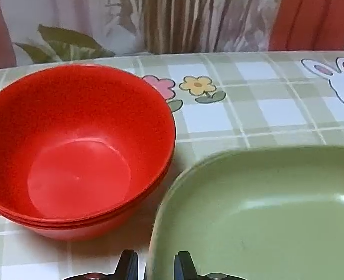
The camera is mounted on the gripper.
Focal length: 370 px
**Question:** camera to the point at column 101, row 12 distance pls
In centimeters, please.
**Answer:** 34.5

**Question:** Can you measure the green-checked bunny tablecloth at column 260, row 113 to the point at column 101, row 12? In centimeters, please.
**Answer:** 17.8

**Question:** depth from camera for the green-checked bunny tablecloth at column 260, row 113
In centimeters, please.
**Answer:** 29.4

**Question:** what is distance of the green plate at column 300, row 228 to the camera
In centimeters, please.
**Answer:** 19.9

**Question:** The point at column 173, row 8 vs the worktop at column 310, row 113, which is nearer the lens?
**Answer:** worktop at column 310, row 113

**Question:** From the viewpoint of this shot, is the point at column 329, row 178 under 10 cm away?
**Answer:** no

